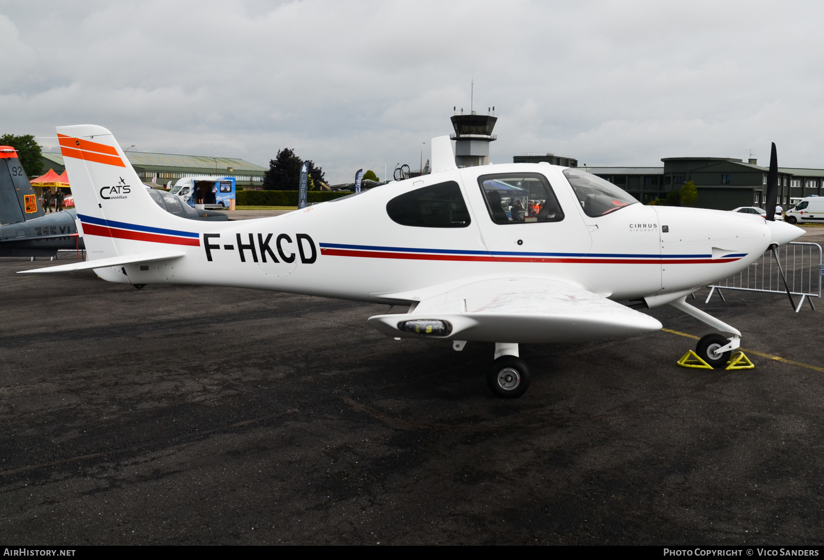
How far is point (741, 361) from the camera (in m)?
6.789
